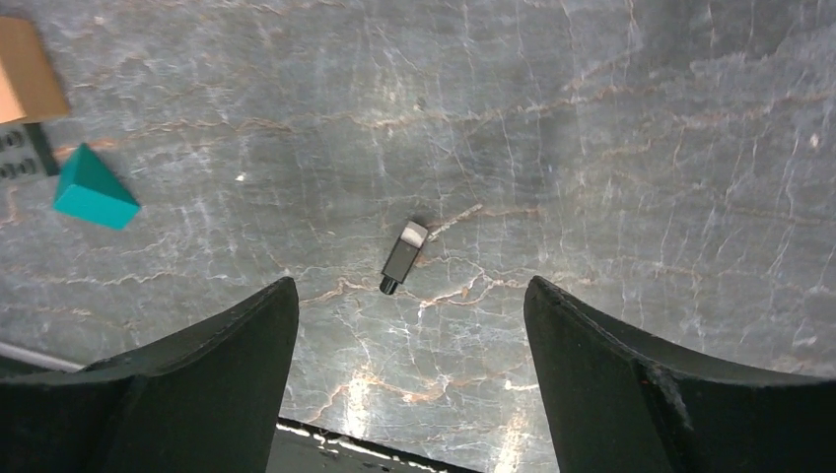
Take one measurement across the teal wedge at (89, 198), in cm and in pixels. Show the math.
Real size ≈ 3.1 cm
Edge pixels: (72, 216), (113, 175)
Size in pixels = √((113 − 72)² + (216 − 175)²) = 58 px
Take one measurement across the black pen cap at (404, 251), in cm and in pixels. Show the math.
Real size ≈ 4.2 cm
Edge pixels: (384, 293), (419, 223)
Size in pixels = √((419 − 384)² + (293 − 223)²) = 78 px
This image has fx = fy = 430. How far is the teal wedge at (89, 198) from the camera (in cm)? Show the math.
Depth = focal length × real size / size in pixels = 430 × 3.1 / 58 = 23.0 cm
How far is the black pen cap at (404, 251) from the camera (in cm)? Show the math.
Depth = focal length × real size / size in pixels = 430 × 4.2 / 78 = 23.2 cm
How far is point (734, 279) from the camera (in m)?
0.199
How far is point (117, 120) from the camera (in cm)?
23.7
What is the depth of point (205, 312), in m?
0.269
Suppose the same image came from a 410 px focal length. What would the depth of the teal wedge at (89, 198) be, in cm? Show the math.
Depth = focal length × real size / size in pixels = 410 × 3.1 / 58 = 21.9 cm
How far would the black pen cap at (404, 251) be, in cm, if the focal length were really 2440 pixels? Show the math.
Depth = focal length × real size / size in pixels = 2440 × 4.2 / 78 = 131.4 cm
